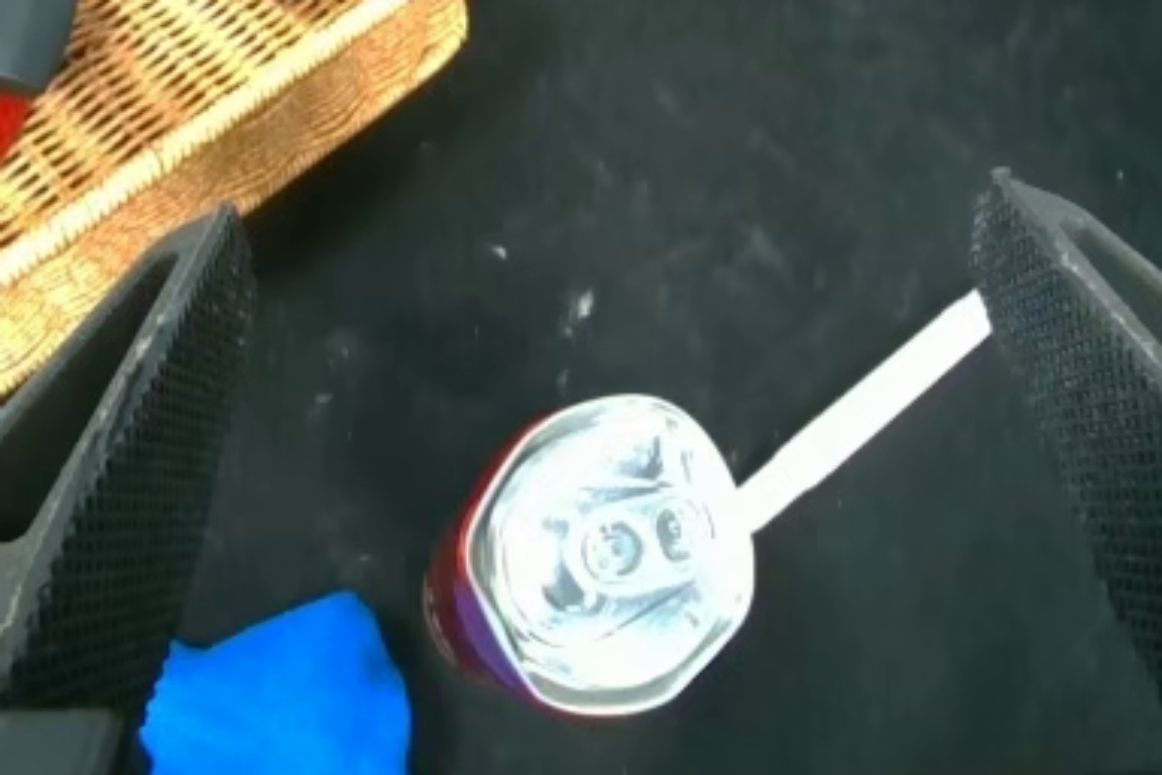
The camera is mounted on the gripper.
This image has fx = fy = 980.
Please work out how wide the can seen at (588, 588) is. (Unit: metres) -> 0.050 m
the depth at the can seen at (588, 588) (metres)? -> 0.170 m
